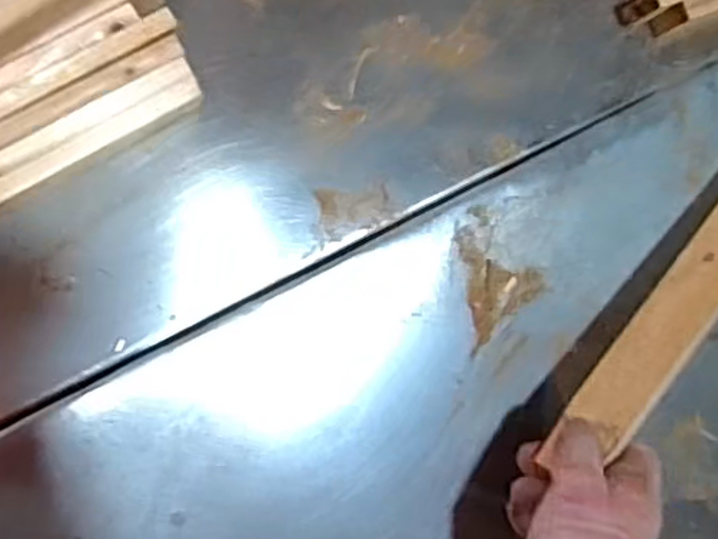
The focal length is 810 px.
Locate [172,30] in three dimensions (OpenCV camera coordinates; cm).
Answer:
(-12.3, -15.3, 51.8)

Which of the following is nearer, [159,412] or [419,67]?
[159,412]

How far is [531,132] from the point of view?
62.1cm

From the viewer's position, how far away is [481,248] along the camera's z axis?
601mm

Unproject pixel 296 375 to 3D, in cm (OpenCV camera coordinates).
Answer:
(-4.6, 7.4, 55.7)

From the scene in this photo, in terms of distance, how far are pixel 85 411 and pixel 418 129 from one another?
0.306 metres

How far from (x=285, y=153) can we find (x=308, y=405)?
17.6 centimetres

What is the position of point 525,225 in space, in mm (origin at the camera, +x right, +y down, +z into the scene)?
(115, -30, 612)

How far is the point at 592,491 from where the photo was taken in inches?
19.43

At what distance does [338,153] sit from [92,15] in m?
0.188

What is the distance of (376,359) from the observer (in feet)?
1.891

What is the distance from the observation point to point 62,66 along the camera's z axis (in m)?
0.498

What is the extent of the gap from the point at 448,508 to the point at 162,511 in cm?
20.4

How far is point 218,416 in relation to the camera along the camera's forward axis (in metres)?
0.538

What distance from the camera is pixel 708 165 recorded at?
2.129 feet

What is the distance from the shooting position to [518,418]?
59.5 cm

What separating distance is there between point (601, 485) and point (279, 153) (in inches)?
11.66

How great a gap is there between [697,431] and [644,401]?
0.123 meters

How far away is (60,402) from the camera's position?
1.673 feet
